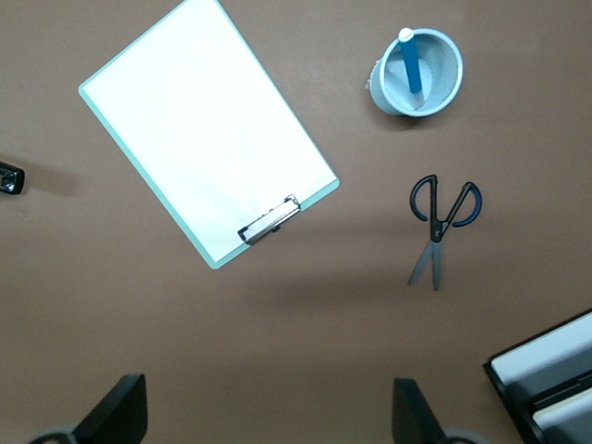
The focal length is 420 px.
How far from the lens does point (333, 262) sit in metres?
0.598

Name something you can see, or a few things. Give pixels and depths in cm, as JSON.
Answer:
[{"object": "blue marker", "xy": [414, 64], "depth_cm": 47.5}]

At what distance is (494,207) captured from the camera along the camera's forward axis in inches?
22.54

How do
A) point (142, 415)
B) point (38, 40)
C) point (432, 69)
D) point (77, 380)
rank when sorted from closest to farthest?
point (142, 415)
point (432, 69)
point (38, 40)
point (77, 380)

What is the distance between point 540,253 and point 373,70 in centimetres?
34.3

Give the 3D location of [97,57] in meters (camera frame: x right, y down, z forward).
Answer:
(-0.265, -0.219, 0.565)

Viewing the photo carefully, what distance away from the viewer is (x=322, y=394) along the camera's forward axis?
0.633 meters

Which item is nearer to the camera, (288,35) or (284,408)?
(288,35)

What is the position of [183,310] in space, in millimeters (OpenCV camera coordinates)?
(-167, 132, 621)

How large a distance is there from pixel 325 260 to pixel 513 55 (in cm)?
36.3

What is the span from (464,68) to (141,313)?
0.567 m

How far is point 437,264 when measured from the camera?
588 millimetres

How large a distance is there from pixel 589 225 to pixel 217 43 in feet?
1.838

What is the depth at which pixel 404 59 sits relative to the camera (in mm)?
462

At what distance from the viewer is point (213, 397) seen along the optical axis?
643mm

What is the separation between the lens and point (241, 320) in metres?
0.619

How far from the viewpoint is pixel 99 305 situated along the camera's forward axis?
2.055 ft

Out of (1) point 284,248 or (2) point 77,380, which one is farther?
(2) point 77,380
